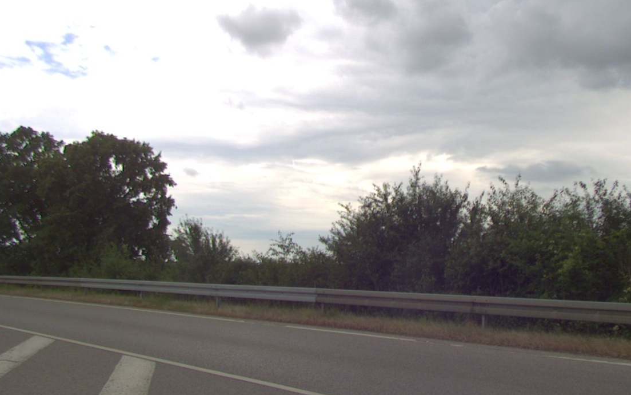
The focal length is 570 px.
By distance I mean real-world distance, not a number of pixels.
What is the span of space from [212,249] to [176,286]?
2712 mm

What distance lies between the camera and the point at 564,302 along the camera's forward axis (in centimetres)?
880

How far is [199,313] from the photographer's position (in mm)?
14906

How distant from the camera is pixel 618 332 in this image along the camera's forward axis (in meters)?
9.14

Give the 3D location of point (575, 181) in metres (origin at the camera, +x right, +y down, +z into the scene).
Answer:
(4.79, -0.29, 10.27)

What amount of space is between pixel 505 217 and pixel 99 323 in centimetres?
956

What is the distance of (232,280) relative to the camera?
17.9 metres

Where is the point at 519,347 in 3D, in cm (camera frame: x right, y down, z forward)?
(317, 226, 852)

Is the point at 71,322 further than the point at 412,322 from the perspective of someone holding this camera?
Yes

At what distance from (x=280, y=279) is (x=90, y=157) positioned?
1962 cm

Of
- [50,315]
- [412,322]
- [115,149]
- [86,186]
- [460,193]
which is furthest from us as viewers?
[115,149]

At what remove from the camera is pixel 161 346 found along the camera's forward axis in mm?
9618

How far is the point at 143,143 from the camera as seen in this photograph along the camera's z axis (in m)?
35.9

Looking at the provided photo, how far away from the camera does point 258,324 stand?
40.6 feet

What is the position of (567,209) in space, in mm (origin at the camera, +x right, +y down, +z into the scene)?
(5012, 224, 11049)

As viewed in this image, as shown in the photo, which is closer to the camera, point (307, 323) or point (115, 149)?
point (307, 323)

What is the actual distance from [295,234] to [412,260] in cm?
626

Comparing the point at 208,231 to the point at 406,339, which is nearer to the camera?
the point at 406,339

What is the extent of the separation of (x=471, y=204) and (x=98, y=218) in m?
27.4

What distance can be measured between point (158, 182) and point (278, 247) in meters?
17.7

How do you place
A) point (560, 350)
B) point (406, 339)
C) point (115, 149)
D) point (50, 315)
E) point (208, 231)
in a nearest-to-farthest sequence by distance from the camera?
point (560, 350)
point (406, 339)
point (50, 315)
point (208, 231)
point (115, 149)

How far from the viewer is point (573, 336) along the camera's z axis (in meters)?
10.2

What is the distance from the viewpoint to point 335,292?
12.3 metres
